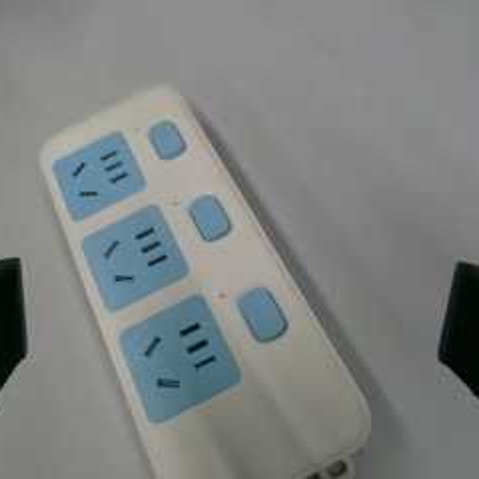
**Question:** I'd like the distance from the camera to the blue switch button near (262, 314).
(A) 7.1 centimetres (B) 31.5 centimetres (C) 14.9 centimetres
**Answer:** (C)

**Question:** How far does the power strip near (248, 404) lie from the point of view of this shot?
(A) 5.0 centimetres (B) 8.4 centimetres (C) 14.0 centimetres (D) 23.3 centimetres
**Answer:** (C)

**Question:** will need to grip the blue switch button near (262, 314), how wide is it
[cm]
**Answer:** 1.1 centimetres

**Question:** Measure the blue switch button near (262, 314) for me, longest side.
(A) 1.7 centimetres (B) 3.2 centimetres
**Answer:** (A)

